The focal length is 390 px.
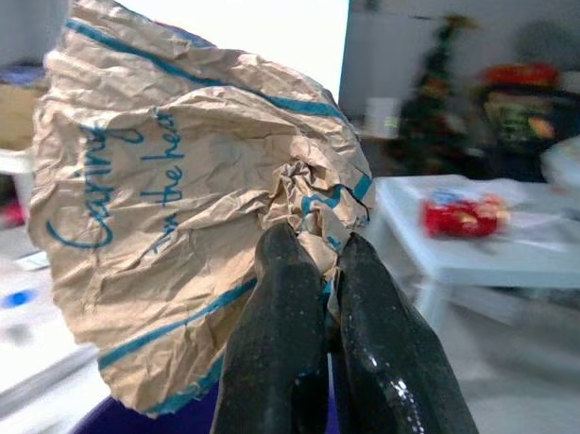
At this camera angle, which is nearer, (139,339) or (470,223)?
(139,339)

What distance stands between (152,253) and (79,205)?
28 mm

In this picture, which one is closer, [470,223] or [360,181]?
[360,181]

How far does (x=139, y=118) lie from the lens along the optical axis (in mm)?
120

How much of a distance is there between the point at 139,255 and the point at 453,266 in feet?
2.68

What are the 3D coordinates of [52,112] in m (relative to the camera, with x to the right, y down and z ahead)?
(-0.075, -0.033, 0.120)

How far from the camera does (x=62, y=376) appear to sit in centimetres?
100.7

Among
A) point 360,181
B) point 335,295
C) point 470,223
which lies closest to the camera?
point 335,295

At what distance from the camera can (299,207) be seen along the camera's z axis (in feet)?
0.35

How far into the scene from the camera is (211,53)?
0.13 metres

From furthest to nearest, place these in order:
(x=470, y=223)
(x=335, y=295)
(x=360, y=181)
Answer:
1. (x=470, y=223)
2. (x=360, y=181)
3. (x=335, y=295)

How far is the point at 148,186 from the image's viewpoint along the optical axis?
0.411 feet

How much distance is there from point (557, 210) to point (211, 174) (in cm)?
120.2

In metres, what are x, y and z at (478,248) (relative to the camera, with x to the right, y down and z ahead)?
(0.423, 0.071, 0.860)

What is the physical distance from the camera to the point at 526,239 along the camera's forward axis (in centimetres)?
90.5

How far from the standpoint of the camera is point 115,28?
120 mm

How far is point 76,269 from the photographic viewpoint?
12.0 centimetres

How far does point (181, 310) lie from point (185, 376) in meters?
0.02

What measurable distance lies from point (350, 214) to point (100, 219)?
0.260 feet

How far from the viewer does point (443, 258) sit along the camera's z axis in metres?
0.83

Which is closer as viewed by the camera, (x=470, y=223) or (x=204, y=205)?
(x=204, y=205)

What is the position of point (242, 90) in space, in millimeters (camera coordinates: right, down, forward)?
(-16, -42, 127)

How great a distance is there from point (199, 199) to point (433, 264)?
2.597ft
